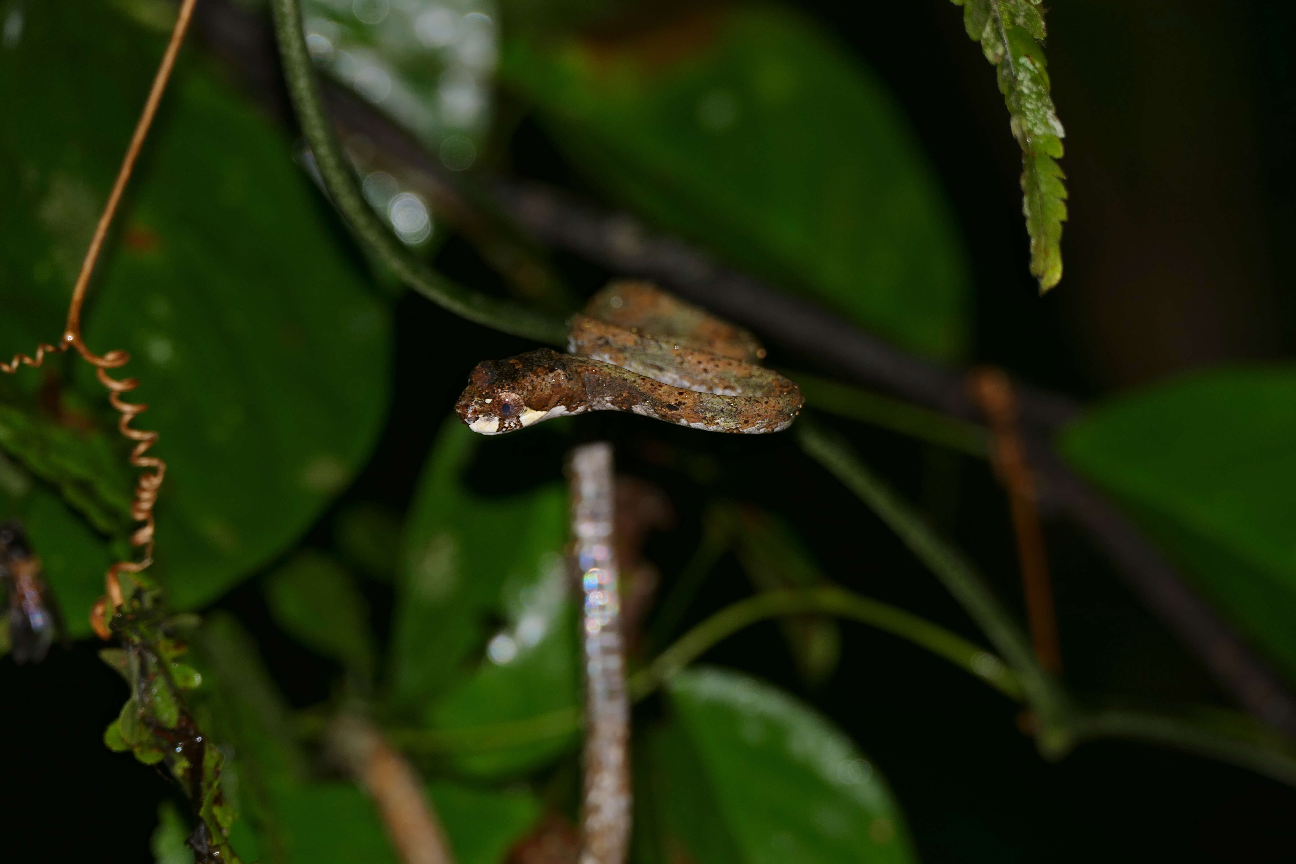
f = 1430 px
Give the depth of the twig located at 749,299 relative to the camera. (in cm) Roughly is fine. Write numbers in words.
Twenty-four centimetres
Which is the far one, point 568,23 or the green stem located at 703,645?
Point 568,23
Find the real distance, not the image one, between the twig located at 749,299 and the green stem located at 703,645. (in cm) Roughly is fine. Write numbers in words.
Seven centimetres
